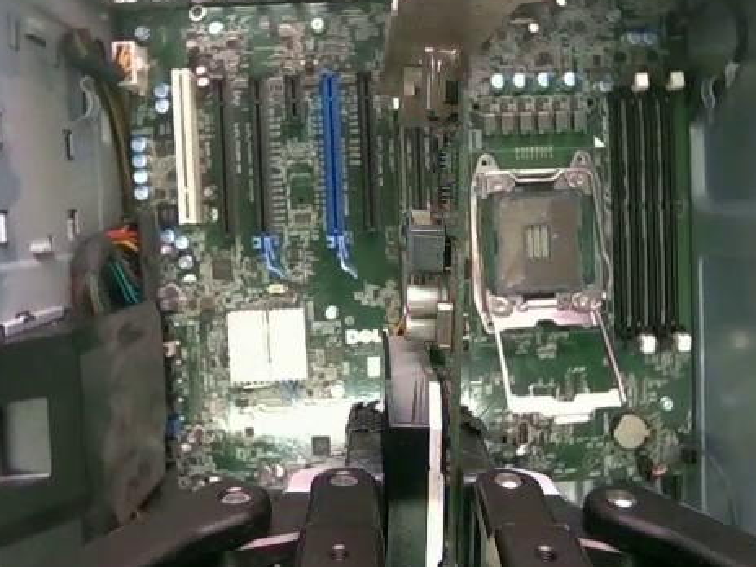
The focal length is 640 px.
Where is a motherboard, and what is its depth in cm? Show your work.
Location: (277, 168)
Edges: (162, 240), (686, 215)
Span in pixels = √((686 − 162)² + (240 − 215)²) = 525 px
True span ≈ 30.4 cm
Distance from the camera = focal length × true span / span in pixels = 640 × 30.4 / 525 = 37.1 cm
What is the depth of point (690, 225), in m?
0.375
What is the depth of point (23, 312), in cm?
26.2
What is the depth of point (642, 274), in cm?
37.3
